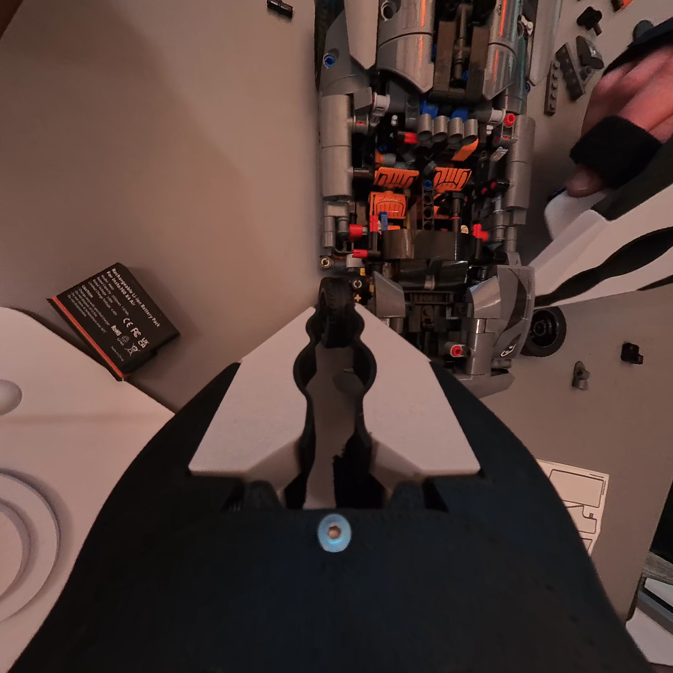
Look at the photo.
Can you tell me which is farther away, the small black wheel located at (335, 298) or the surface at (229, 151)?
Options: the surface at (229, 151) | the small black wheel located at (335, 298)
the surface at (229, 151)
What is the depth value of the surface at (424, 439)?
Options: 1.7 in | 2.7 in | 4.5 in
2.7 in
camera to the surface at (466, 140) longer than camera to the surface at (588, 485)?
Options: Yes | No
No
